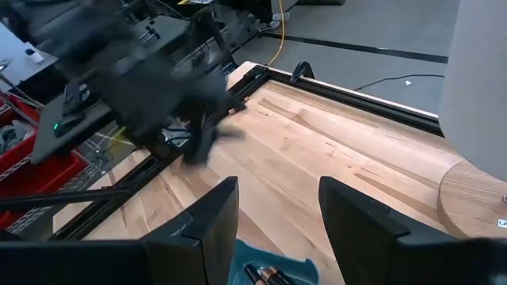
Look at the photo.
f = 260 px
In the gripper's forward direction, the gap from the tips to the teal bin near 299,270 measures 7.1 inches.
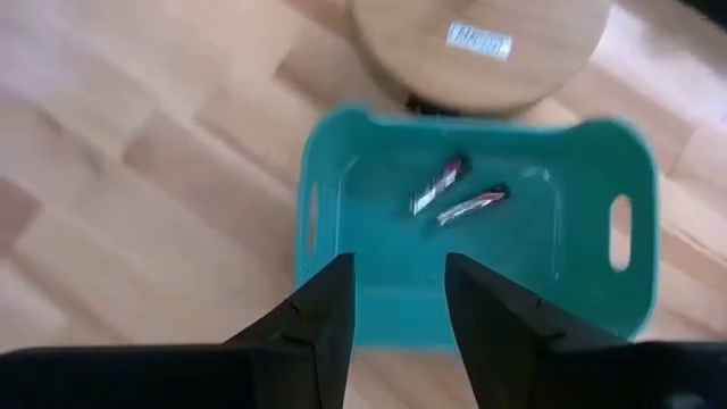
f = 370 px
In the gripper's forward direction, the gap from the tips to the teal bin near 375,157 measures 4.5 inches.
